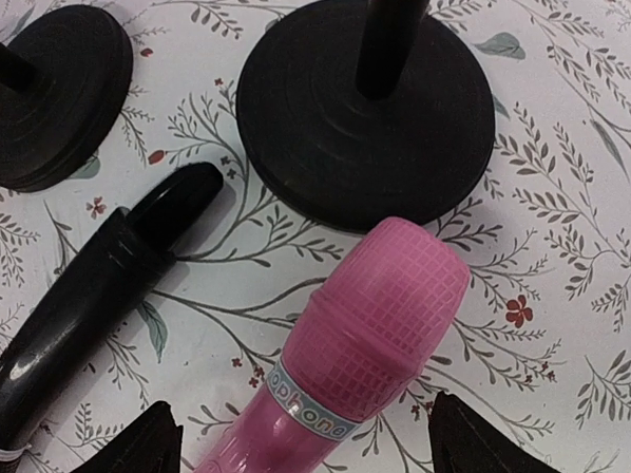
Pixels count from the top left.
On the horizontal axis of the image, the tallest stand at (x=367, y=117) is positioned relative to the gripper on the right.
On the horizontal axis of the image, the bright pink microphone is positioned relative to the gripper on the right.
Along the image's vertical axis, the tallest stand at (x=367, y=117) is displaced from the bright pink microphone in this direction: up.
